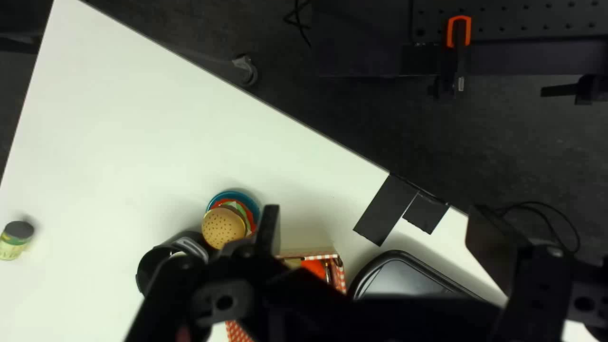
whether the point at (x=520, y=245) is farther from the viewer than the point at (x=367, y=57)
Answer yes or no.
No.

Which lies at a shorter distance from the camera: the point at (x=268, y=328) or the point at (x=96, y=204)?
The point at (x=268, y=328).

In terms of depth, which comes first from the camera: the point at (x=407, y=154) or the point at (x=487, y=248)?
The point at (x=487, y=248).

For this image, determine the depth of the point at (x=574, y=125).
46.9 in.

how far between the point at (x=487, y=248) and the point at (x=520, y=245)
0.7 in.

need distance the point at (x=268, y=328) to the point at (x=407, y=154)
50.8 in.

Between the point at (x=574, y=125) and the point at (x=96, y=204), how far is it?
56.3 in.

